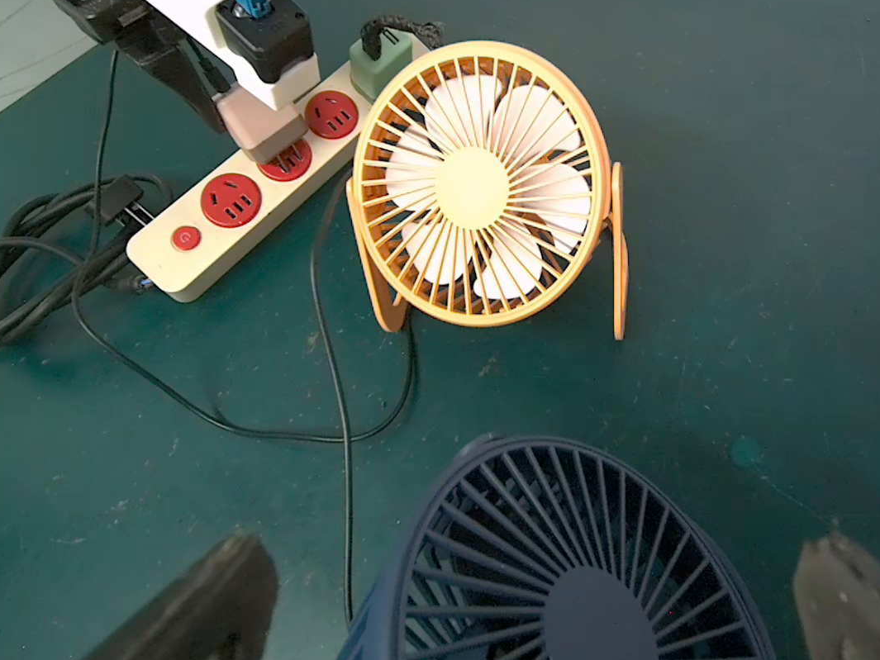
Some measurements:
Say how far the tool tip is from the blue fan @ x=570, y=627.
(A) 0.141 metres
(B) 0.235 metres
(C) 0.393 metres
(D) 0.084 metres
D
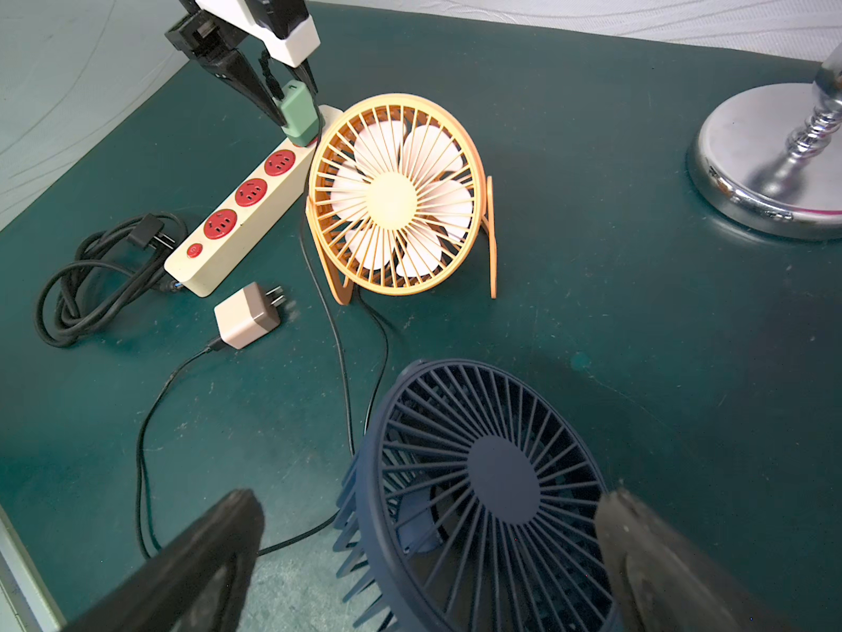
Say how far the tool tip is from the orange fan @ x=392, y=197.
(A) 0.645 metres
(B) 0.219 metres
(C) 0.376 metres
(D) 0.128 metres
B
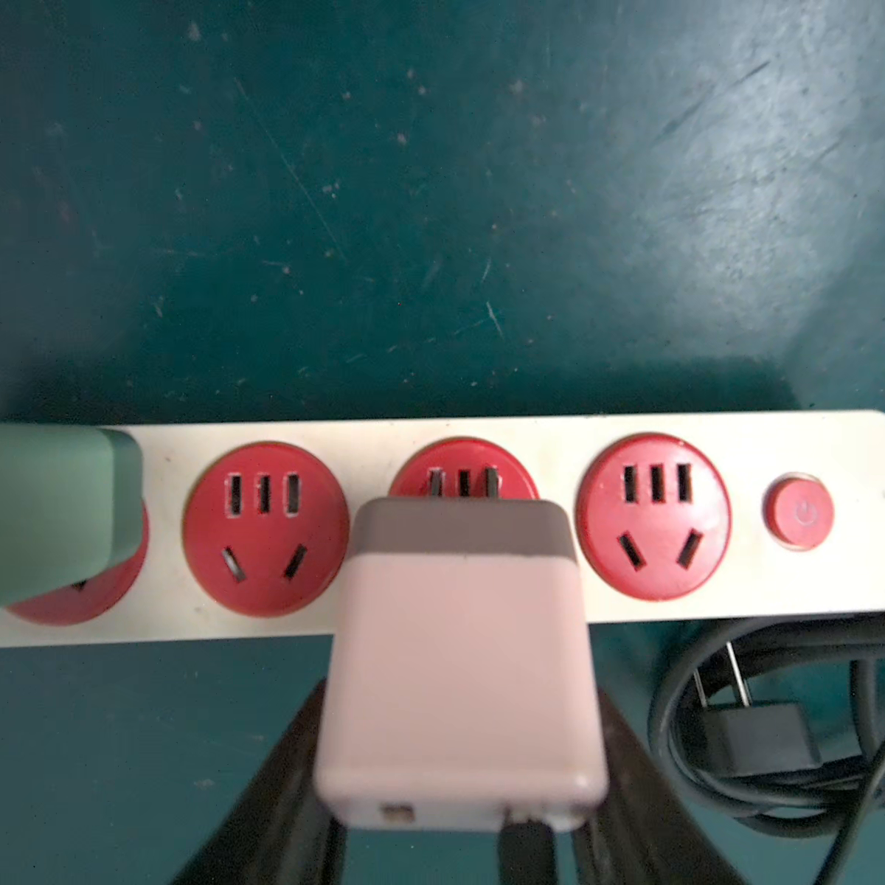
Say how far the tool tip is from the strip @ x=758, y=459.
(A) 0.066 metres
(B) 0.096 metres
B
